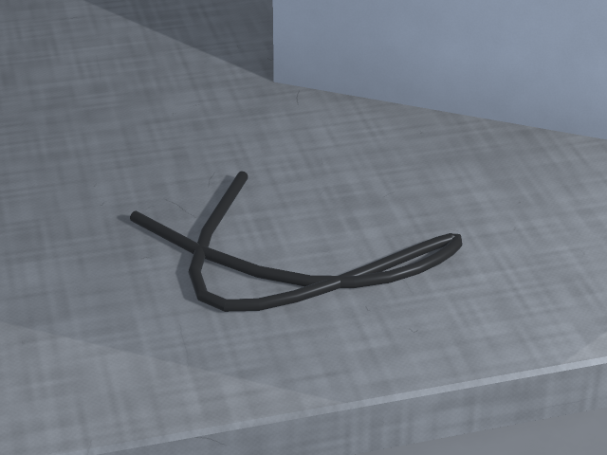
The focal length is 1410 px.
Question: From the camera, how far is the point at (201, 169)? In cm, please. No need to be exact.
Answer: It's about 73 centimetres away.

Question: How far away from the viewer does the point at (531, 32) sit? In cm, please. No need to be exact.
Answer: I'd estimate 73 centimetres.

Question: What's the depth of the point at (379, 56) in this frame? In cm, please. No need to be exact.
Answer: Close to 77 centimetres.

